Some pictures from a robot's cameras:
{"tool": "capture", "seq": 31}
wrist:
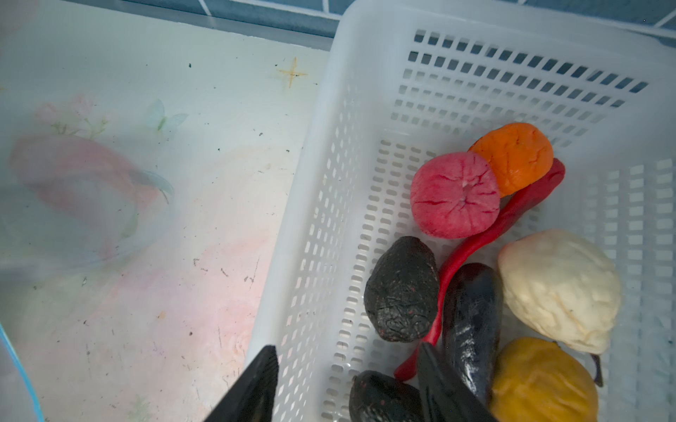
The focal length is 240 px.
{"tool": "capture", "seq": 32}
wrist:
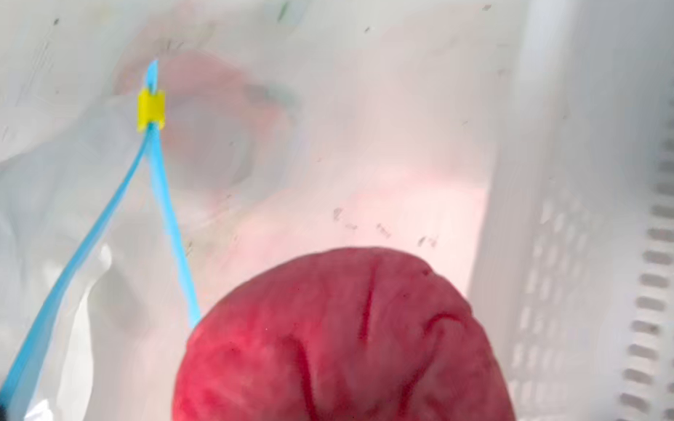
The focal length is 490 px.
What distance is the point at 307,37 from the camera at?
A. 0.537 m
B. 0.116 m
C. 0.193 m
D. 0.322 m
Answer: D
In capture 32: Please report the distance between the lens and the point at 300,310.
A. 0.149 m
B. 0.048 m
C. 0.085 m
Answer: C
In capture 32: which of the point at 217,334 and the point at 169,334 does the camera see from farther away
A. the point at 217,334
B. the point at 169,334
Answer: B
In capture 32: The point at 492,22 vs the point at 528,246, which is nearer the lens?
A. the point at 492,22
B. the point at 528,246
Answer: B
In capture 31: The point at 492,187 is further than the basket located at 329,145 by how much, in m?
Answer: 0.029 m
